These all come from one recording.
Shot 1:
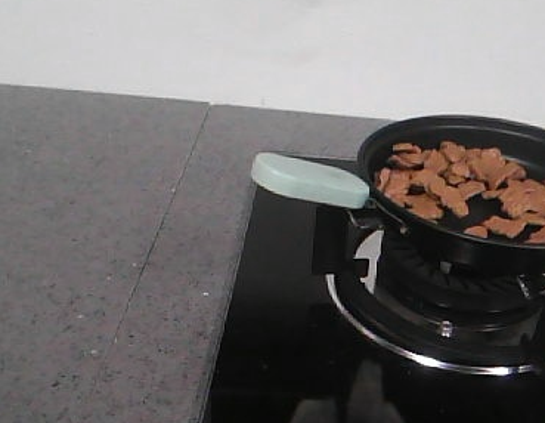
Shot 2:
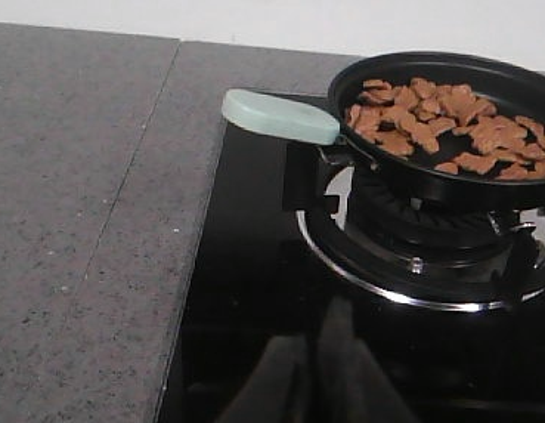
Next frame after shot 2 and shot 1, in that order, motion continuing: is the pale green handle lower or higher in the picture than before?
lower
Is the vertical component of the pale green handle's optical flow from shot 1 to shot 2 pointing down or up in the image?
up
